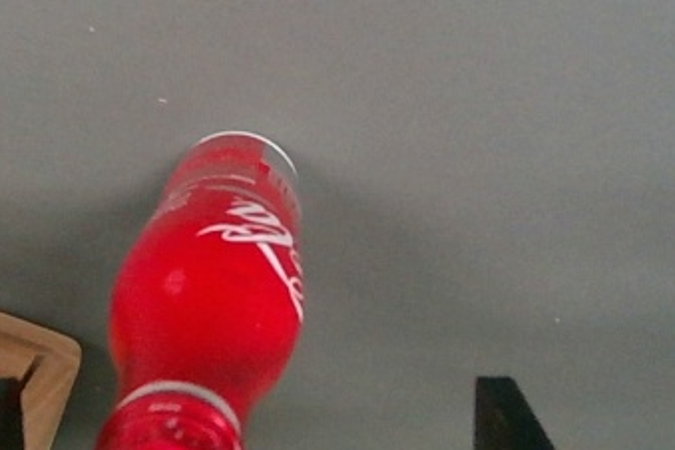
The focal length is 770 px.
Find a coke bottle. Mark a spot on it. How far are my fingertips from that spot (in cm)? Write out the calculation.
Where the fingertips would meet: pixel (239, 392), depth ≈ 15.5 cm
Coke bottle: pixel (206, 333), depth ≈ 18.6 cm
Forward = object depth - fingertip depth = 18.6 - 15.5 = 3.1 cm
Right of the fingertips ≈ -1.0 cm
Down from the fingertips ≈ -0.4 cm
Straight-line distance = √(forward² + right² + down²) = √(3.1² + (-1.0)² + (-0.4)²) = 3.3 cm
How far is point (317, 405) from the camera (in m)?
0.34
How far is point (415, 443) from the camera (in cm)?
35.1
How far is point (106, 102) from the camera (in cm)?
31.0
